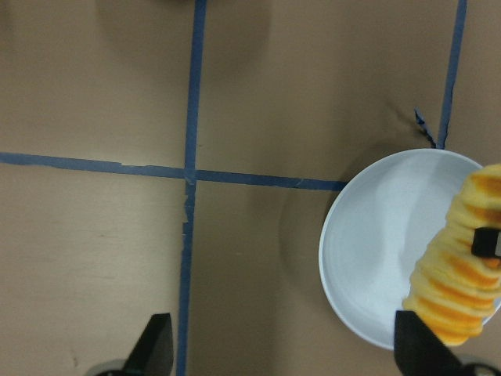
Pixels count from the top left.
How far ahead of your fingertips is the bread, counting only the way the gripper faces? Reply in plain English.
Answer:
Roughly 3.9 inches.
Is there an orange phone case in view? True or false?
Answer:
false
Would you say the plate at (368, 259) is left or right of the gripper? Reply in plain English.
Answer:
I'd say right.
